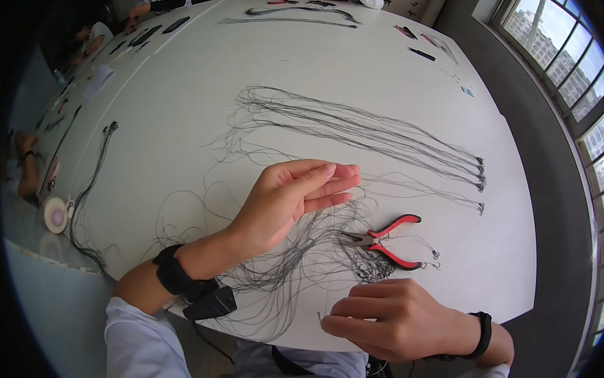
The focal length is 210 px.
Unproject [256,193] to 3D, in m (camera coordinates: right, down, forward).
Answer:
(-0.041, 0.004, 0.183)

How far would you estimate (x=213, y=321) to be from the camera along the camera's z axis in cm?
21.1

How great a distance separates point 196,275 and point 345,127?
30.0 centimetres

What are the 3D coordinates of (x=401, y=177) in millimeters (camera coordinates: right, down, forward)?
(155, -19, 297)

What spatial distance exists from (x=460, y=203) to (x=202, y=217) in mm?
414

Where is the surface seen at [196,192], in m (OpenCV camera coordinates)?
(-0.157, 0.004, 0.278)

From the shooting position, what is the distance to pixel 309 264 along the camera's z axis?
246mm

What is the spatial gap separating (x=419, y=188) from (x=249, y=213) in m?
0.260

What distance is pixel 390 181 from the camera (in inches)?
11.53

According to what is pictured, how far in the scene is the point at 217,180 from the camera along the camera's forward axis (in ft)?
0.934

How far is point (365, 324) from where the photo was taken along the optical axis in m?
0.117

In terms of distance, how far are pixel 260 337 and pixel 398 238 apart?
22.9 cm

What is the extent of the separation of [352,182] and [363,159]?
0.101 m

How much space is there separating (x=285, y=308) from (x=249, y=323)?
5.2 centimetres

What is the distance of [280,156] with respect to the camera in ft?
0.975

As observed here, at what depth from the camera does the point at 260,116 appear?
32.7 centimetres

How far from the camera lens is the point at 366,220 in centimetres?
26.9

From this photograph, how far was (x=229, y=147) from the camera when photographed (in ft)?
0.992
